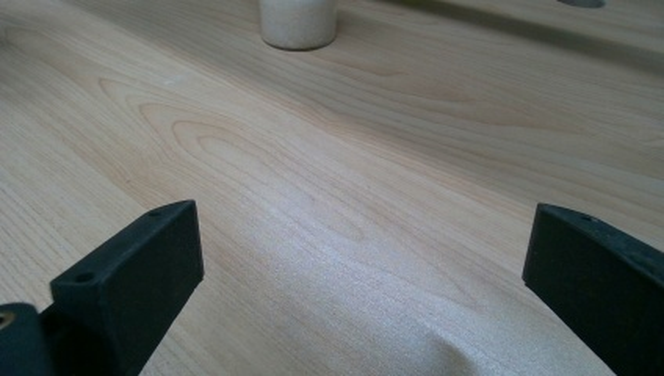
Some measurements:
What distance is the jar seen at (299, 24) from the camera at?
I'd say 24.8 cm.
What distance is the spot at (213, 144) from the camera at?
It's 17.9 cm away.
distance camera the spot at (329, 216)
Approximately 15.2 cm.
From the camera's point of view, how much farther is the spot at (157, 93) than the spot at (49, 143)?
The gap is 3.0 cm.
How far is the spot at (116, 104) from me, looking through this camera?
I'd estimate 19.9 cm.
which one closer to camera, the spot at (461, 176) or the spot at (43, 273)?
The spot at (43, 273) is the nearer one.
